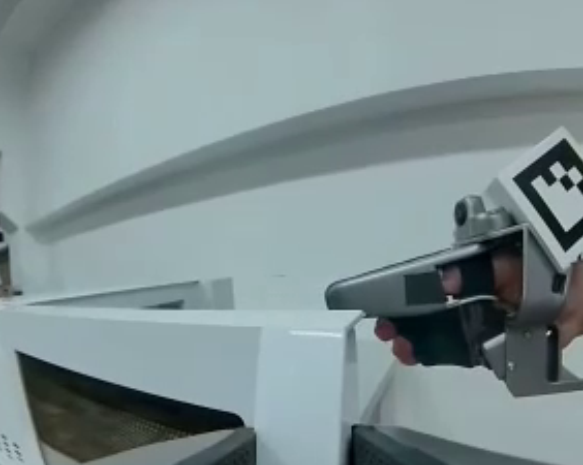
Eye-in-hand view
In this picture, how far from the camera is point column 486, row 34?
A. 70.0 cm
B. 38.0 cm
A

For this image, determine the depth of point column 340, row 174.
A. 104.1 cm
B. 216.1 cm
A

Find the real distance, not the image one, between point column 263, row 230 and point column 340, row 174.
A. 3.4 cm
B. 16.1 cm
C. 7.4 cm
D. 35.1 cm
D

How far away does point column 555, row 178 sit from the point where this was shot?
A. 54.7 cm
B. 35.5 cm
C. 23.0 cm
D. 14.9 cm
D

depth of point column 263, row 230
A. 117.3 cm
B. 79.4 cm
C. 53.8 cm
A

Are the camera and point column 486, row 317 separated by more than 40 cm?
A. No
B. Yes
A

